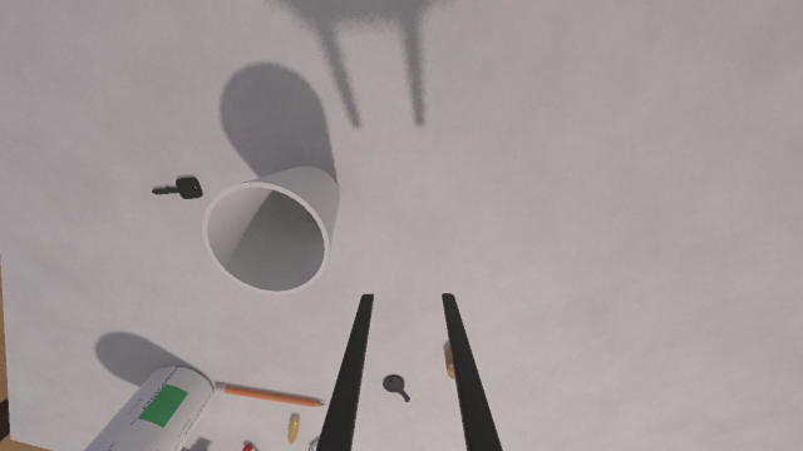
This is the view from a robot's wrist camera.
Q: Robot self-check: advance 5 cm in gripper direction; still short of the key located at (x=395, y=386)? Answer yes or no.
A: yes
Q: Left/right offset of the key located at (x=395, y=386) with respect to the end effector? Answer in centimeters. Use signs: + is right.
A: -1.2
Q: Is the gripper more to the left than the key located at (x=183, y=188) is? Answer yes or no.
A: no
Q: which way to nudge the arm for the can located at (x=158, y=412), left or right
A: left
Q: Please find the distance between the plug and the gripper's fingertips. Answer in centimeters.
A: 33.7
